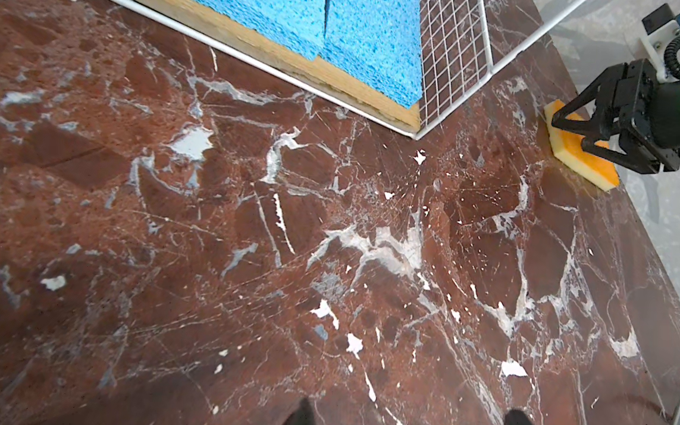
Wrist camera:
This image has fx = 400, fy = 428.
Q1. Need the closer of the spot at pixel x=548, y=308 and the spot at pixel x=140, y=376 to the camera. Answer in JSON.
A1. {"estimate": "spot at pixel x=140, y=376"}

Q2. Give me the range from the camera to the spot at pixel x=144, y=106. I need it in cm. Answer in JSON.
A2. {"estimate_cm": 20.5}

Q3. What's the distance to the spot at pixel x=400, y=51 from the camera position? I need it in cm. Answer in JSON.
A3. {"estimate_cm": 28.2}

